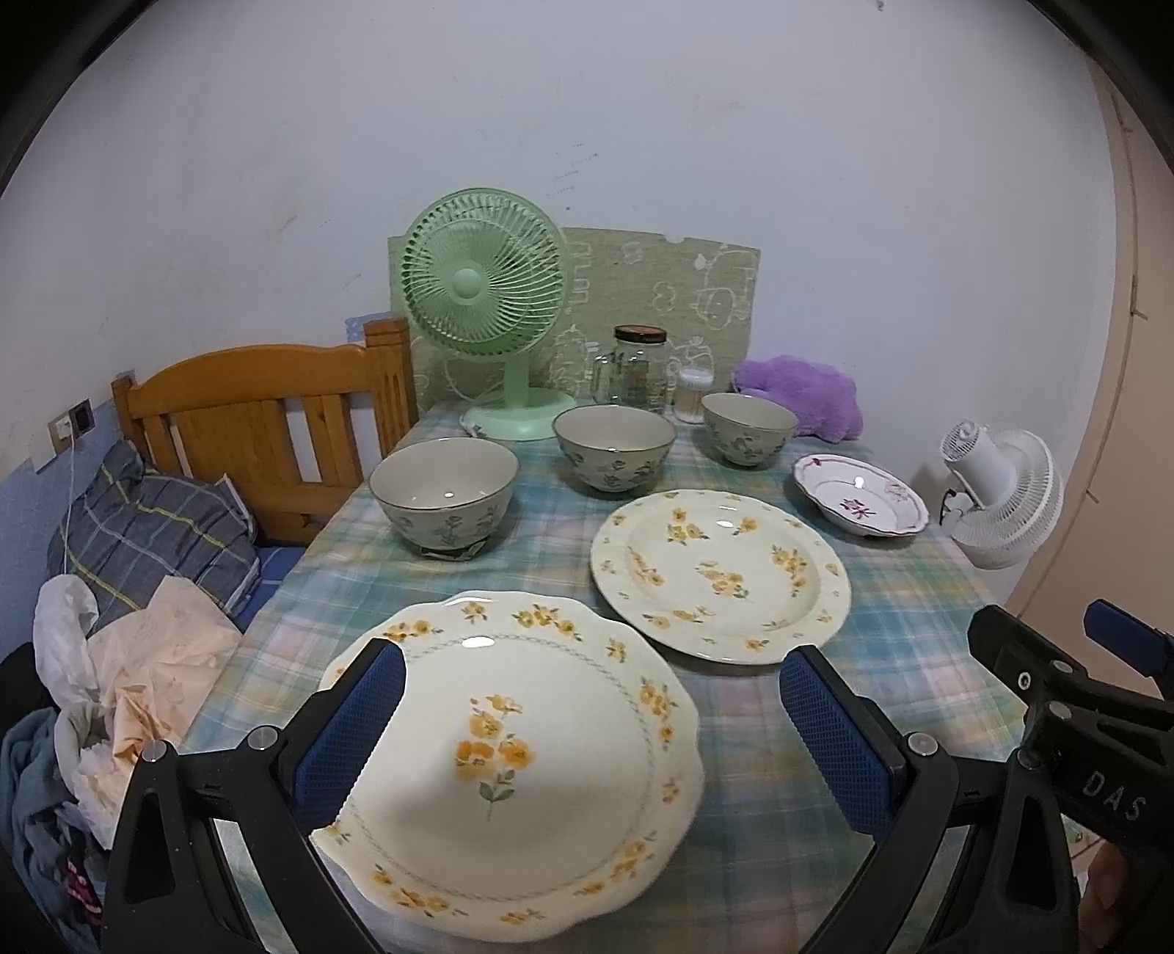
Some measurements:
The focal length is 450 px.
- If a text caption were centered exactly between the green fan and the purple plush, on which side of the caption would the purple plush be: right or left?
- Right
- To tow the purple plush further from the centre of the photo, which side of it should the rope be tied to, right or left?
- Right
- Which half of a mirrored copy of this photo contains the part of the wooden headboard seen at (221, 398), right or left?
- Right
